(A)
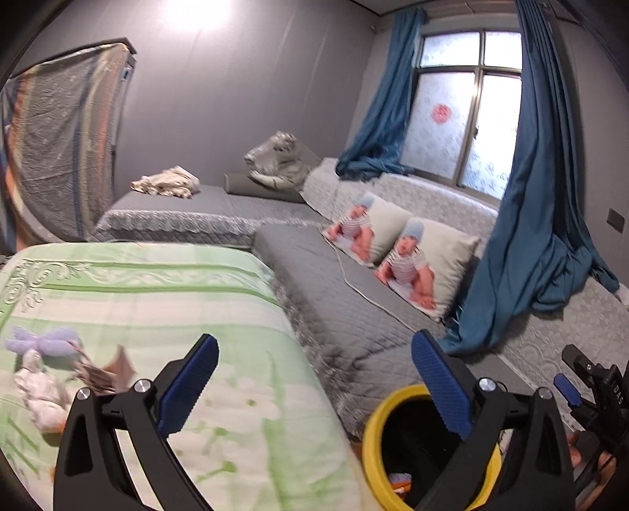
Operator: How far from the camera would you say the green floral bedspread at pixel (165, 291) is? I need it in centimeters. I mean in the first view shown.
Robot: 39.1 cm.
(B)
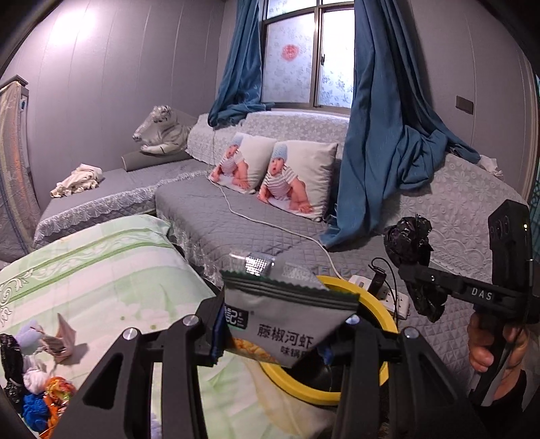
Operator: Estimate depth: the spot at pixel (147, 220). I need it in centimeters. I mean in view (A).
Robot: 104.6 cm.
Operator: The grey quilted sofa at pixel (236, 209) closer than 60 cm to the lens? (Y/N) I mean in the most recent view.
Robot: N.
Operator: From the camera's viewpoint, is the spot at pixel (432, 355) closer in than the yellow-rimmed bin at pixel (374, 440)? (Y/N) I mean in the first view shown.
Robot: Y.
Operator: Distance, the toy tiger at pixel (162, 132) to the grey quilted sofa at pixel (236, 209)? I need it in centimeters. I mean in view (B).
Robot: 147.9 cm.
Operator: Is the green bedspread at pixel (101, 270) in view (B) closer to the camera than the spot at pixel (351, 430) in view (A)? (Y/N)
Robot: Y.
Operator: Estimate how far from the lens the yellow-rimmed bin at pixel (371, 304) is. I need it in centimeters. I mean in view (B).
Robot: 37.7 cm.
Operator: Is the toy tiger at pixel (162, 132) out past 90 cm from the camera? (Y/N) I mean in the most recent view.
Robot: Y.
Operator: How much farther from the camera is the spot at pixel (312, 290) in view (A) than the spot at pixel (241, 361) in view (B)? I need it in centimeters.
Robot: 56.6 cm.
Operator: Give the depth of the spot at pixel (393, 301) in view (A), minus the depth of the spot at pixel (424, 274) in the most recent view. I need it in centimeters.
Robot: 74.3 cm.
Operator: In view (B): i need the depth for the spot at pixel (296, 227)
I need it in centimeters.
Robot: 86.0 cm.
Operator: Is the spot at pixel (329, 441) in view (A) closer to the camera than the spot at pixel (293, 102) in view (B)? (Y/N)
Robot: Y.
